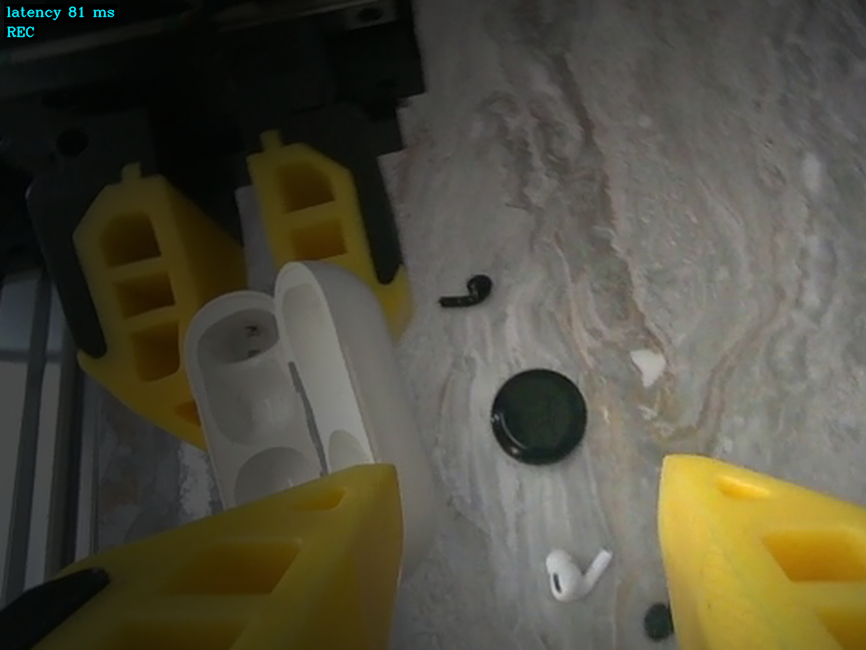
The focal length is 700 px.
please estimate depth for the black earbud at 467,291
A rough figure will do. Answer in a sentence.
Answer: The depth is 41 cm.
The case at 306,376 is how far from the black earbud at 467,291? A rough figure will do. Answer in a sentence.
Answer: I get 29 cm.
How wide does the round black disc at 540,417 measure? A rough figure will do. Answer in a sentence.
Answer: My estimate is 5 cm.
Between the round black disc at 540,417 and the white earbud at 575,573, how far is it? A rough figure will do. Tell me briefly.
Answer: Close to 7 cm.
